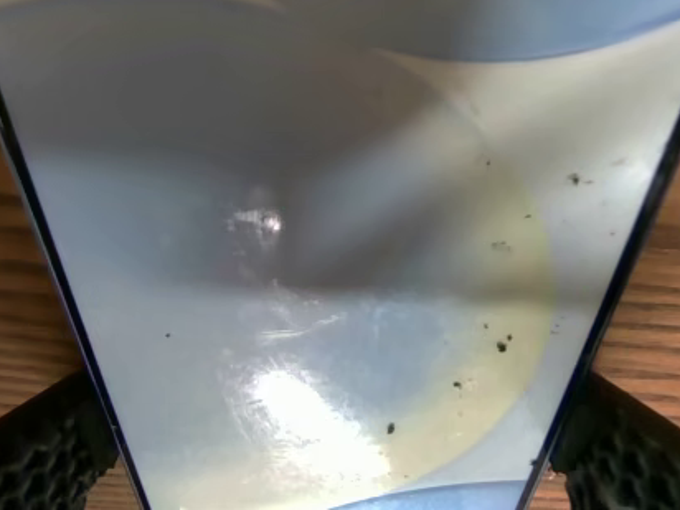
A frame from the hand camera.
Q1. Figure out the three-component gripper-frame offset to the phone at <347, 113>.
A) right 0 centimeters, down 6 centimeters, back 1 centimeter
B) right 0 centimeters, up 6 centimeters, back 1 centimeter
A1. B

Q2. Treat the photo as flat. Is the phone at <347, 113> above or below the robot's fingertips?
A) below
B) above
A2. B

